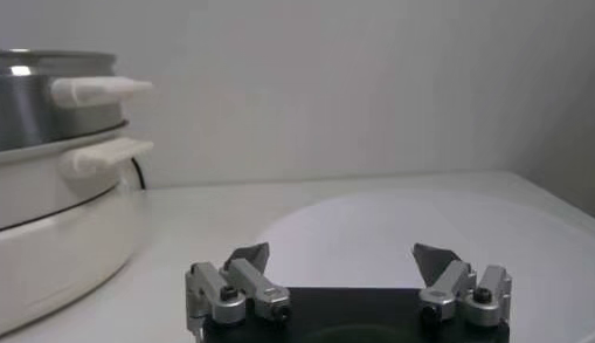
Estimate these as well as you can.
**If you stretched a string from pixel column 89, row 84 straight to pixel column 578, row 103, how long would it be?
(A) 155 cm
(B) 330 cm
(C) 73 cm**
(C) 73 cm

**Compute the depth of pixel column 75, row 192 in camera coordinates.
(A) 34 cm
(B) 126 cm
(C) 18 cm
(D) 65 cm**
(A) 34 cm

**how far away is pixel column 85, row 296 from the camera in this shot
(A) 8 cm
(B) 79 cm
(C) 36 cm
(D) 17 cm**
(C) 36 cm

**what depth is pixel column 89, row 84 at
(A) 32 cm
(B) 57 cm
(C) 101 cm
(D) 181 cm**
(A) 32 cm

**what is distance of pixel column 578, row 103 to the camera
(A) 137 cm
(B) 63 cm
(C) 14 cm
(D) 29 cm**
(B) 63 cm

